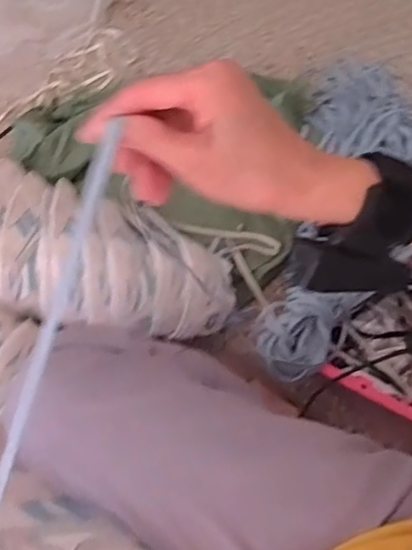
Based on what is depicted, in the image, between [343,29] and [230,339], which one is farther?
[343,29]

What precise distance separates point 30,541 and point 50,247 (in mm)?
494

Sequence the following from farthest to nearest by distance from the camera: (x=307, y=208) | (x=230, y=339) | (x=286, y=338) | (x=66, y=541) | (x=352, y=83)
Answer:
(x=352, y=83) → (x=230, y=339) → (x=286, y=338) → (x=66, y=541) → (x=307, y=208)

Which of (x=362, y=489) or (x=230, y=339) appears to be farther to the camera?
(x=230, y=339)

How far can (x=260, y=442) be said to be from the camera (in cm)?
44.9

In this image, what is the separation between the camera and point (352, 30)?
3.668ft

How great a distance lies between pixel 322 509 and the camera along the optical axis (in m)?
0.441

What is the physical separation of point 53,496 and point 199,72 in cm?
33.4

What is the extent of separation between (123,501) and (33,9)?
102.8cm

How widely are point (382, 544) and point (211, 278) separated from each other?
18.05 inches

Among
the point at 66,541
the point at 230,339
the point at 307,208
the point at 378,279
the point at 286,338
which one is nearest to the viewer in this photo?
the point at 307,208

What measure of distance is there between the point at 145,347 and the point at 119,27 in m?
0.853

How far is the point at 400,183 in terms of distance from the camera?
1.037 feet

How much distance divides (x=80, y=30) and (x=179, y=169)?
93.7 centimetres

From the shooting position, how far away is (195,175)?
322 millimetres

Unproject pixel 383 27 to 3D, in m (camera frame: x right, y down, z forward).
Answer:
(0.362, -0.504, 1.128)

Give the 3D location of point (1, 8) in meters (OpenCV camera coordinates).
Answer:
(-0.433, -0.563, 1.132)

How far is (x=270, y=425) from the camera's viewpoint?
456mm

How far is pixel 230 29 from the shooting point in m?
1.155

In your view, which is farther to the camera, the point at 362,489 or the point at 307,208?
the point at 362,489

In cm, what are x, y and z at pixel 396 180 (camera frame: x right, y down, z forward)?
(10.3, -5.2, 31.6)

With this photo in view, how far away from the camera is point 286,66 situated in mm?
1130

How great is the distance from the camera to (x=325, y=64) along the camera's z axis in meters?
1.110
